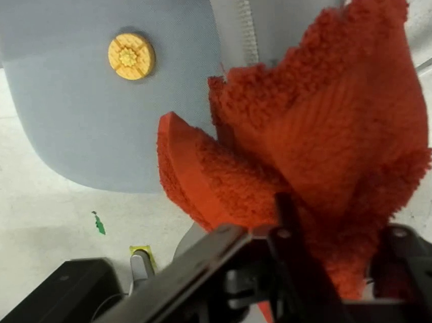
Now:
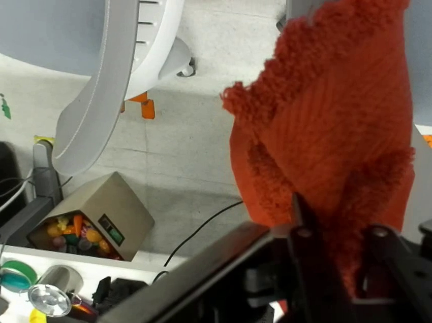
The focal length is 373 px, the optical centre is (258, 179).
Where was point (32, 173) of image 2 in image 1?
[133, 287]
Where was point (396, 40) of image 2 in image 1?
moved
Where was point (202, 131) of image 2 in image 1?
hidden
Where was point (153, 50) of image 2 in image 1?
hidden
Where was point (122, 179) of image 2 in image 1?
hidden
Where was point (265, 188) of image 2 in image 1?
moved
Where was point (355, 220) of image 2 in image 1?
on the gripper
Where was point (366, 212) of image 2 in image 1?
on the gripper
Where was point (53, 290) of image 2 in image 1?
out of view
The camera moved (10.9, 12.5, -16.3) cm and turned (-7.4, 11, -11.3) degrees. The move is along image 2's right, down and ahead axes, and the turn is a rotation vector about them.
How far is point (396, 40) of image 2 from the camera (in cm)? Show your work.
Same point in image 1: it moved, so can't triangulate
Estimated depth ≈ 16.0 cm
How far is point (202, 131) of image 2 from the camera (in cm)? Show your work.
Same point in image 1: hidden, so can't triangulate
Estimated depth ≈ 134.7 cm
